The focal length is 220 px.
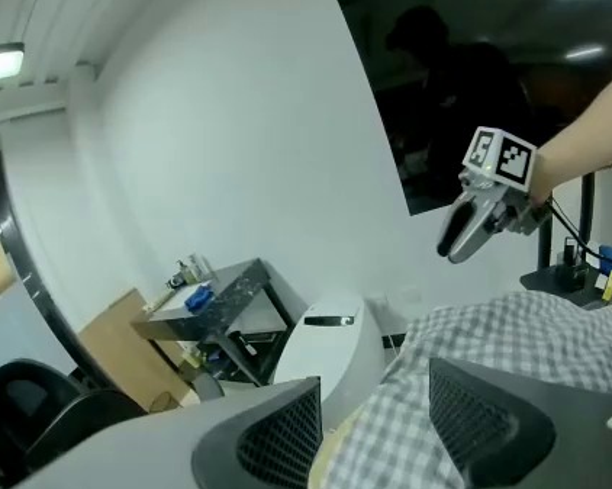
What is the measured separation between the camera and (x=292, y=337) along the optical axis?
109.0cm

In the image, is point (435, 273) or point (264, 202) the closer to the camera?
point (435, 273)

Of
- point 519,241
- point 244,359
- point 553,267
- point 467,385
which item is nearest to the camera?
point 467,385

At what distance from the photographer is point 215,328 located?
95.2 centimetres

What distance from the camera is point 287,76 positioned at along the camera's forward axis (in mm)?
861

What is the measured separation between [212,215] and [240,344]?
2.504ft

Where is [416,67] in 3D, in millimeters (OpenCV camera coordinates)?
(206, -387, 357)

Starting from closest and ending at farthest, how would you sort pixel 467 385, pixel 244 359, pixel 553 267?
1. pixel 467 385
2. pixel 553 267
3. pixel 244 359

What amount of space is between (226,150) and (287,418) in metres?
1.253

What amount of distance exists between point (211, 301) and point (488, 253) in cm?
131.4

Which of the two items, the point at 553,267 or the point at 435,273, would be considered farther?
the point at 435,273

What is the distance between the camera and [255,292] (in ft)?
3.992

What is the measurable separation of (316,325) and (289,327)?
16.19 inches

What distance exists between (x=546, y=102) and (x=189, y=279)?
1.995 metres

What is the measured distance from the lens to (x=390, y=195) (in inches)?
34.92

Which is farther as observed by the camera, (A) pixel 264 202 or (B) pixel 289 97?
(A) pixel 264 202

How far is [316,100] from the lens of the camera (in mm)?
856

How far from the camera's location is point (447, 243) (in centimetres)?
28.7

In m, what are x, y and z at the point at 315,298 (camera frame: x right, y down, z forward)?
(0.049, 0.318, 1.295)

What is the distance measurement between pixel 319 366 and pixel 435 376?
35.36 inches

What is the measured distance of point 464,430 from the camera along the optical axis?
0.151ft

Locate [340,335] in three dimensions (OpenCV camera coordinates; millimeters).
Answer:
(139, 411, 930)

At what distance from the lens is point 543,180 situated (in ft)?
0.574
